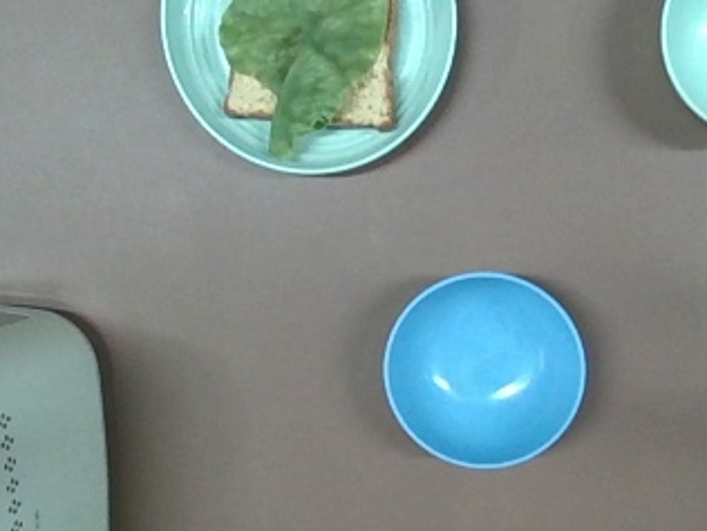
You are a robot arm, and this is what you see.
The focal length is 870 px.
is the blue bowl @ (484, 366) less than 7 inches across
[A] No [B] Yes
B

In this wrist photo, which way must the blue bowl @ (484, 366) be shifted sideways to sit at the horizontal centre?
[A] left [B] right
A

